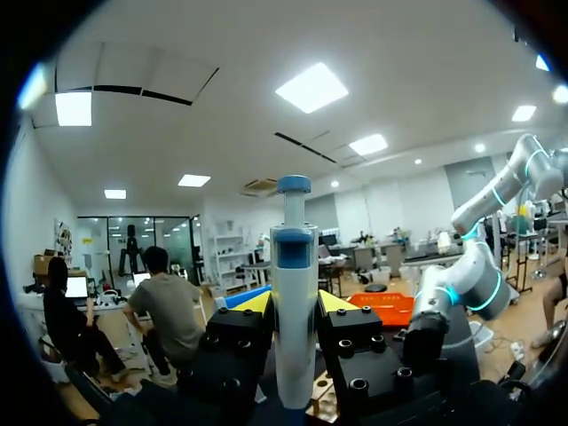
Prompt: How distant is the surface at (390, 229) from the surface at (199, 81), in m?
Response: 5.3 m.

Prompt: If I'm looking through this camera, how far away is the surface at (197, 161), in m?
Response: 2.8 m.

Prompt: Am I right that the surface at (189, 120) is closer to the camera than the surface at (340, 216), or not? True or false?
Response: True.

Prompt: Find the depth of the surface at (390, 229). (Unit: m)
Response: 4.8 m.

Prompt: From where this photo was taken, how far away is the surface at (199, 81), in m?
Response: 1.2 m.

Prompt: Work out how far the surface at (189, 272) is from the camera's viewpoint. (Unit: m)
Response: 5.1 m.

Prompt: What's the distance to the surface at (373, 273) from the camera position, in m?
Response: 3.5 m.

